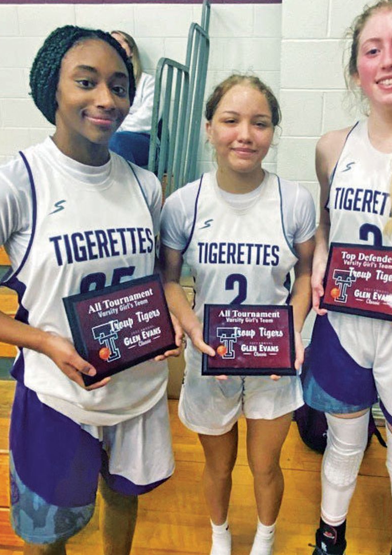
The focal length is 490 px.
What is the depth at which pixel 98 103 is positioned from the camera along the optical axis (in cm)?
103

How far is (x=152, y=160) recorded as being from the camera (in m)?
2.21

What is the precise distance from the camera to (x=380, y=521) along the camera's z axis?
187 cm

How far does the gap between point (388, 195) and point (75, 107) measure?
2.56 feet

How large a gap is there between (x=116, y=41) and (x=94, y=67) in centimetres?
13

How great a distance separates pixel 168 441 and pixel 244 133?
2.74 ft

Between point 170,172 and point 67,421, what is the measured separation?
156cm

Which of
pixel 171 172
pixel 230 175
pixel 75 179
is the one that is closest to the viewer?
pixel 75 179

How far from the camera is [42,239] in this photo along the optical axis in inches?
41.3

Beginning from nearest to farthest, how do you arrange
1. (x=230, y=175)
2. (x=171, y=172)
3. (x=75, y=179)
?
(x=75, y=179) < (x=230, y=175) < (x=171, y=172)

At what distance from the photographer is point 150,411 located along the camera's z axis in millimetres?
1294

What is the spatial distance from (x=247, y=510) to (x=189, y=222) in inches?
49.4

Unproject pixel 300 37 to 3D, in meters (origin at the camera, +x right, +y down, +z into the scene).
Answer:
(0.46, -1.06, 2.14)

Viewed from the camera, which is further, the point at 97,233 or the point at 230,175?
the point at 230,175

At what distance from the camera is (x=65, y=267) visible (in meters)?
1.07

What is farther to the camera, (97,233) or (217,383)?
(217,383)

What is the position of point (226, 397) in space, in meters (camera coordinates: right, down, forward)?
(0.09, 0.34, 1.39)

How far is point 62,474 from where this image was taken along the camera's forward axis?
1.18m

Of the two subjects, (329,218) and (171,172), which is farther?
(171,172)

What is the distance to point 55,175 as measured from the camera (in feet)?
3.51

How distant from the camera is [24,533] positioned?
1.21 metres

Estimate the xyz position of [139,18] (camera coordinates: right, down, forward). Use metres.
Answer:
(-0.32, -1.47, 2.81)

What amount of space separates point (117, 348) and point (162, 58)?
1.45 metres
